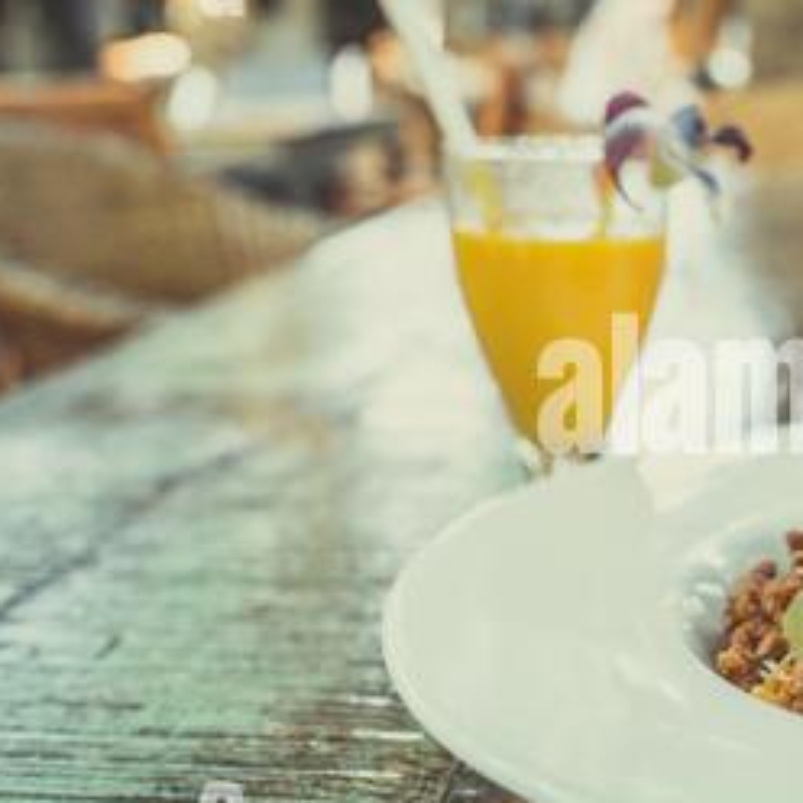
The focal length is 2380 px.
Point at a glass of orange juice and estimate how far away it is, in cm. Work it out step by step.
Position in the image: (555, 283)
Edge pixels: (535, 137), (577, 458)
Size in pixels = √((577 − 535)² + (458 − 137)²) = 324 px
Physical size ≈ 12.7 cm
Distance from the camera = focal length × physical size ÷ size in pixels = 2380 × 12.7 ÷ 324 = 93.3 cm
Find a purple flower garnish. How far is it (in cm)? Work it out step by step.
Position in the image: (665, 144)
Edge pixels: (603, 131), (749, 157)
Size in pixels = √((749 − 603)² + (157 − 131)²) = 148 px
Physical size ≈ 5.4 cm
Distance from the camera = focal length × physical size ÷ size in pixels = 2380 × 5.4 ÷ 148 = 86.8 cm
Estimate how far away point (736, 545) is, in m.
0.814
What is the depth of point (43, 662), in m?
0.797
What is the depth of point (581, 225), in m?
0.938
